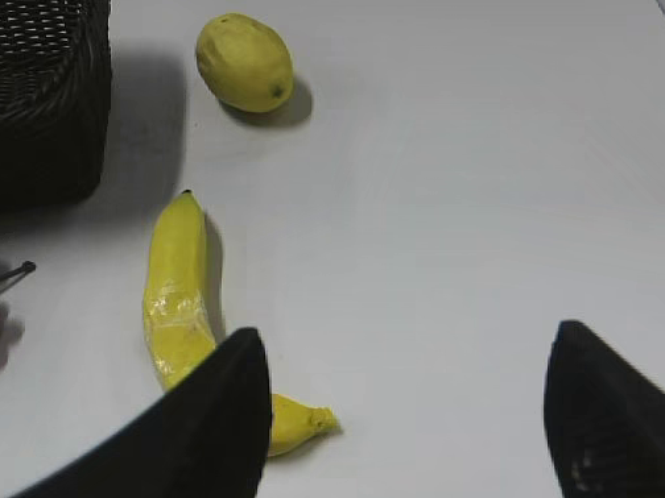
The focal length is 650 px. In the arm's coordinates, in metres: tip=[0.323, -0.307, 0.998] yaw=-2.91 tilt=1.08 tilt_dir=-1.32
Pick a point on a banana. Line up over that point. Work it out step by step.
Banana: at (180, 299)
Spot straight below the gripper: below the image
Offset right in the image ≈ -0.128 m
Offset up in the image ≈ 0.140 m
Image right, in the arm's axes = (cos(yaw), sin(yaw)) = (cos(-2.91), sin(-2.91)) = (-0.973, -0.230)
Image up, in the arm's axes = (-sin(yaw), cos(yaw)) = (0.230, -0.973)
Move = offset right * image right + offset up * image up = -0.128 * (-0.973, -0.230) + 0.140 * (0.230, -0.973) = (0.157, -0.107) m
Goal = tip + move = (0.323, -0.307) + (0.157, -0.107) = (0.480, -0.414) m
Distance to move = sqrt(0.157^2 + (-0.107)^2) = 0.190 m
Lined up before moving (within 0.02 m)? 0.190 >= 0.02, so no
